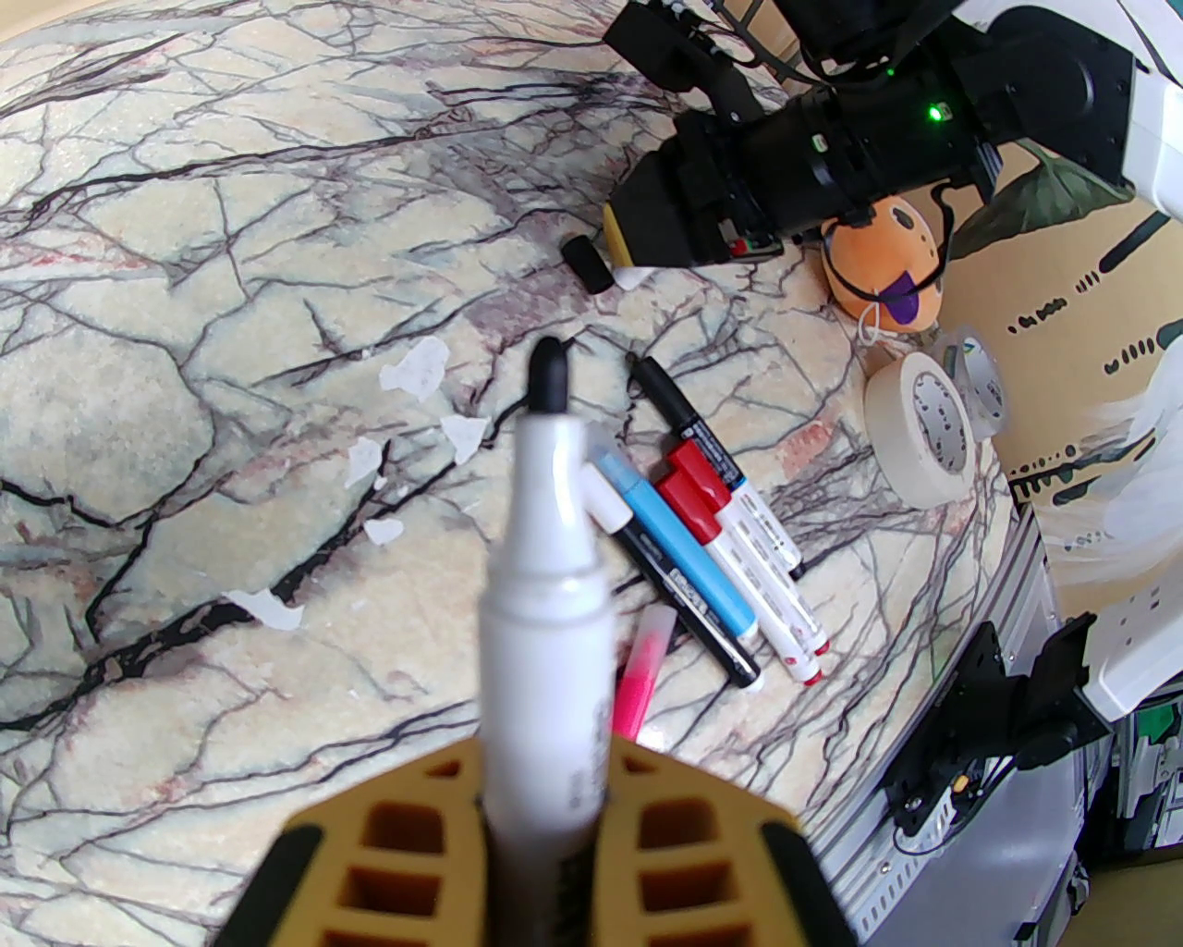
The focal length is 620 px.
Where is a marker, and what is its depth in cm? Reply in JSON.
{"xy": [548, 639], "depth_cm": 5.7}
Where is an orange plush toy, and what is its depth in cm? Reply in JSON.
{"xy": [889, 254], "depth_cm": 35.0}
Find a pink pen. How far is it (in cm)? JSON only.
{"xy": [654, 629], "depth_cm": 26.7}
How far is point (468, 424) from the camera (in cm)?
27.1
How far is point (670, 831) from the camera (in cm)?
7.0
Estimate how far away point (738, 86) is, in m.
0.246
